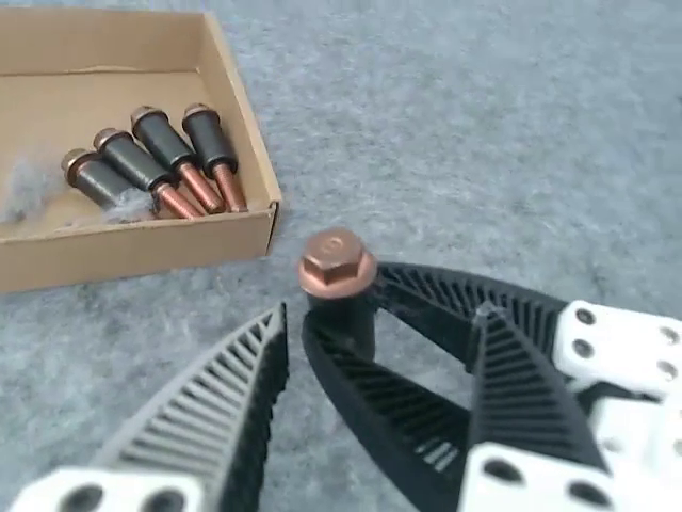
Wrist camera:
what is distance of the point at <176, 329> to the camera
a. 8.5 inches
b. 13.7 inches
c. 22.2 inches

a. 8.5 inches

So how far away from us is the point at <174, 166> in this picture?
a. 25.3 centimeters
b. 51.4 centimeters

a. 25.3 centimeters

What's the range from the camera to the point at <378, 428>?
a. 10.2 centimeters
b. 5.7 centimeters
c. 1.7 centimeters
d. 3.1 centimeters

a. 10.2 centimeters

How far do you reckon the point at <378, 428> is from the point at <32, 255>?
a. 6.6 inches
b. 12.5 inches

a. 6.6 inches

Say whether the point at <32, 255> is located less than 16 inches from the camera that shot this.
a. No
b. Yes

b. Yes

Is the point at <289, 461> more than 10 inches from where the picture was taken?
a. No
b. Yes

a. No

